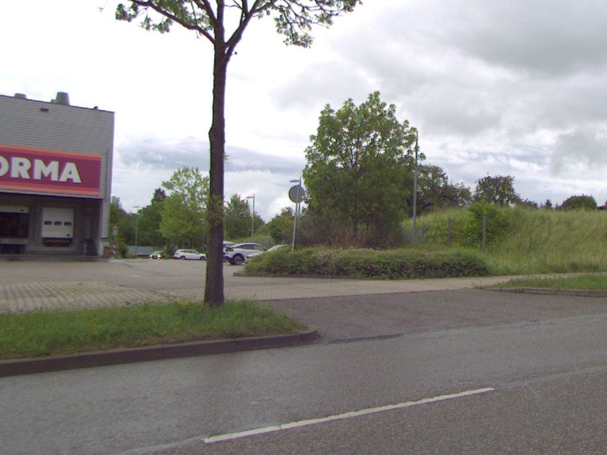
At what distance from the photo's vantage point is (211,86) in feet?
30.4

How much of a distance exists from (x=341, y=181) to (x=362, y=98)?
3.74 metres

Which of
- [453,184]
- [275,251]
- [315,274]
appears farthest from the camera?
[453,184]

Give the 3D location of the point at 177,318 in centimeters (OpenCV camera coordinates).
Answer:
(-181, 126, 847)

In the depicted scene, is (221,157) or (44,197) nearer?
(221,157)

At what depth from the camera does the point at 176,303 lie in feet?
29.7

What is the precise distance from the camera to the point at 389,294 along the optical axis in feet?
39.1

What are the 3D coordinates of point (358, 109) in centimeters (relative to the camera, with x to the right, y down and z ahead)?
(224, -456, 2310)

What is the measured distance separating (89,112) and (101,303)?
150 ft

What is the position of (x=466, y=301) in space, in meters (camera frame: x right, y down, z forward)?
(3.33, 1.45, 11.66)

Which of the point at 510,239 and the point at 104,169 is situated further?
the point at 104,169

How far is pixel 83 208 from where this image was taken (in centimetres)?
5598

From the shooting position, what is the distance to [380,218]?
23.0m

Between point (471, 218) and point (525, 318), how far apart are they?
53.8 ft

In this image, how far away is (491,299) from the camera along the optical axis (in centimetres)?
1197

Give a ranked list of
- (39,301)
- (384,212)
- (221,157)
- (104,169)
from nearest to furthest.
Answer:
(221,157) → (39,301) → (384,212) → (104,169)

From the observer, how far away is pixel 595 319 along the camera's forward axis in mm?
9924

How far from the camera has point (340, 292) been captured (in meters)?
11.9

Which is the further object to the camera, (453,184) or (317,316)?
(453,184)

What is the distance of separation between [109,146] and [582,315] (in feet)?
158

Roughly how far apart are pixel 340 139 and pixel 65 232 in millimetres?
39694

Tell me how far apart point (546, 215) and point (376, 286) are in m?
16.8

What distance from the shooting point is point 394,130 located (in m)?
22.6
